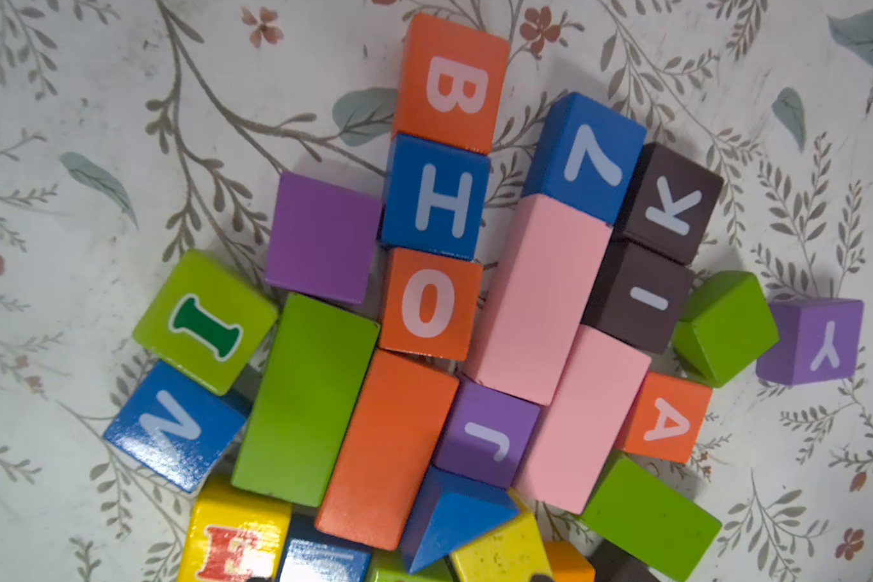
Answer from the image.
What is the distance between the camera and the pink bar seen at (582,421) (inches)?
Roughly 6.0 inches

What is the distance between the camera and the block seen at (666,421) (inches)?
Roughly 6.3 inches

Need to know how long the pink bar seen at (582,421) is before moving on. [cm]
Roughly 6.0 centimeters

